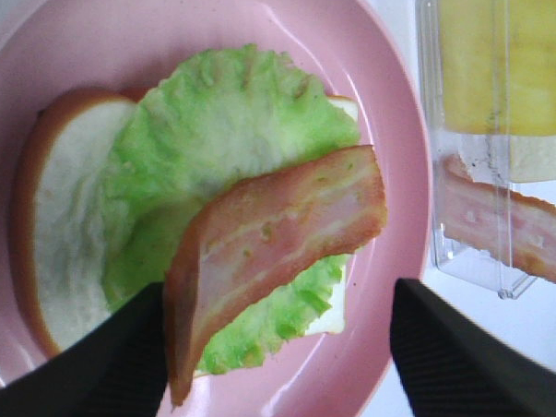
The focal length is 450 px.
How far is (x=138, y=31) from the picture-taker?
0.487 ft

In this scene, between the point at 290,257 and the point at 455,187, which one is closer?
the point at 290,257

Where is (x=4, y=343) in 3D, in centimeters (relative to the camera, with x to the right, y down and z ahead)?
(-7.8, 3.9, 13.4)

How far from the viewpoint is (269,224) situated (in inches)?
6.36

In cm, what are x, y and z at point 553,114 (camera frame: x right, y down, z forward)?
(13.4, -4.6, 22.1)

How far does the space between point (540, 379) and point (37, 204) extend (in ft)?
0.40

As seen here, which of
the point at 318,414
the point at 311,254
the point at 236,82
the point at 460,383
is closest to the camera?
the point at 460,383

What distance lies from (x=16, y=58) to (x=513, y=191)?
0.789ft

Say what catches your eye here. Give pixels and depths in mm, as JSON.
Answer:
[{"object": "bacon", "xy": [275, 235], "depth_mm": 164}, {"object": "lettuce", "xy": [219, 130], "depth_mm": 152}]

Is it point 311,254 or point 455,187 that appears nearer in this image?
point 311,254

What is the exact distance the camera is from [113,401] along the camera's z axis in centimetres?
8.1

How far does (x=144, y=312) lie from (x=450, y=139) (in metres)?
0.23

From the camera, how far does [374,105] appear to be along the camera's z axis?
0.700 feet

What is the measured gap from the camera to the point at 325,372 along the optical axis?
22.6 centimetres

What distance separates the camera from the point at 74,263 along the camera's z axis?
0.13 metres

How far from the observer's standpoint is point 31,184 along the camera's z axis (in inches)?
4.93

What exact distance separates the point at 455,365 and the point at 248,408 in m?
0.14

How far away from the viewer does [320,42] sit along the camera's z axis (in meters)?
0.19
